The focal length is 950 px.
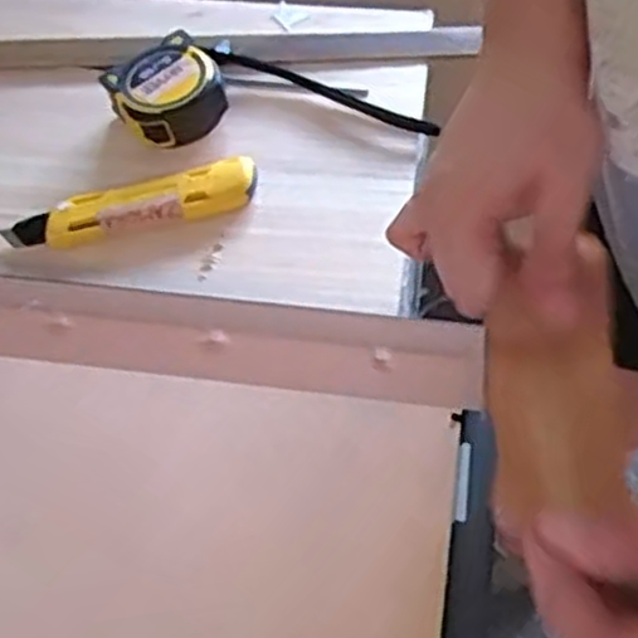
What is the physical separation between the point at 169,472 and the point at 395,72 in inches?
12.46

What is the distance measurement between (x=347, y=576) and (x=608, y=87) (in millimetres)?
255

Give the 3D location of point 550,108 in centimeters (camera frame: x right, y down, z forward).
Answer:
(9.6, -8.7, 38.5)

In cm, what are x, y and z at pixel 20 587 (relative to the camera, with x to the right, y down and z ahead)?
(-13.9, 12.6, 46.5)

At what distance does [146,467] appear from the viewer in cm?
49.7

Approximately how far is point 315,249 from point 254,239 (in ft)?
0.126

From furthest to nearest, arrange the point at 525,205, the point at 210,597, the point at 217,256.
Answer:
1. the point at 217,256
2. the point at 210,597
3. the point at 525,205

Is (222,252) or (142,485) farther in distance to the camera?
(222,252)

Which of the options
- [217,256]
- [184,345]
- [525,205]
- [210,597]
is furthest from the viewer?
[217,256]

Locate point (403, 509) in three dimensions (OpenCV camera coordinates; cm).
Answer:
(4.2, 9.4, 47.3)

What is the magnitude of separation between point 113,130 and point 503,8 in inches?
12.65

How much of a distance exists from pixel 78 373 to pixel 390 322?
17.0 centimetres

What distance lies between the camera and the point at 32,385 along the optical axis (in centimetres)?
51.8

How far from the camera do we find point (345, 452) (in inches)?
19.37

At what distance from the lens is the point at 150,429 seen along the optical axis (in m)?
0.507

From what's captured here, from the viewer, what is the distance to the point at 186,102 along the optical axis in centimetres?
60.0

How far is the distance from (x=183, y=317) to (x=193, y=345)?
0.019 meters

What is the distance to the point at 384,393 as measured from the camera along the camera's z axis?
1.658ft

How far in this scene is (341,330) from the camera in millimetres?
527

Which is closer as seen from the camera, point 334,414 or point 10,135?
point 334,414

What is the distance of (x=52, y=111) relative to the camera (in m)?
0.641

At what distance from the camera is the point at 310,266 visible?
0.572 metres

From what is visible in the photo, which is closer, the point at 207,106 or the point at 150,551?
the point at 150,551
